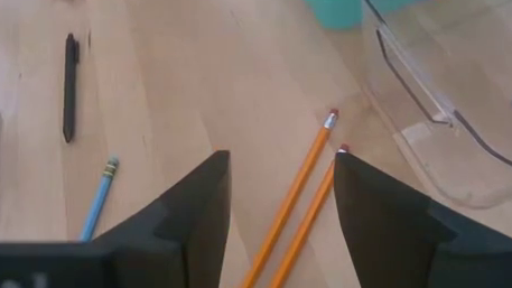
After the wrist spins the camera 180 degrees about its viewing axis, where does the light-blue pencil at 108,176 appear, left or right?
Right.
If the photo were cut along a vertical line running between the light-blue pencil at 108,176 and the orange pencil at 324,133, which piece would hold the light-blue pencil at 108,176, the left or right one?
Left.
